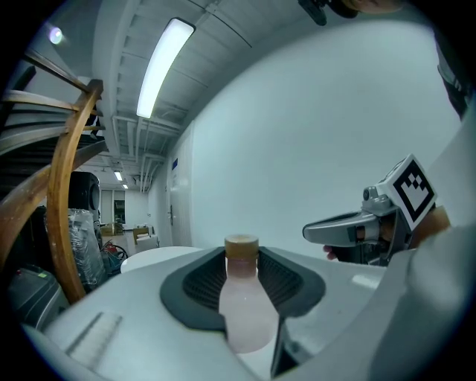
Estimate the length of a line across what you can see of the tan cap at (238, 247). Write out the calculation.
True size ≈ 2.8 cm
Endpoints: (225, 247), (258, 247)
Size in pixels = 258 − 225 = 33 px
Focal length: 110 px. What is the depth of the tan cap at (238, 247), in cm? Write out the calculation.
Distance from the camera = focal length × true size ÷ size in pixels = 110 × 2.8 ÷ 33 = 9.3 cm
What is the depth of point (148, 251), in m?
0.626
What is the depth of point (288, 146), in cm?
44.9
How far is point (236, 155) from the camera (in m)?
0.655
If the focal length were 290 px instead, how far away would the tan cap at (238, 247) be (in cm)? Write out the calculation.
Distance from the camera = focal length × true size ÷ size in pixels = 290 × 2.8 ÷ 33 = 24.6 cm
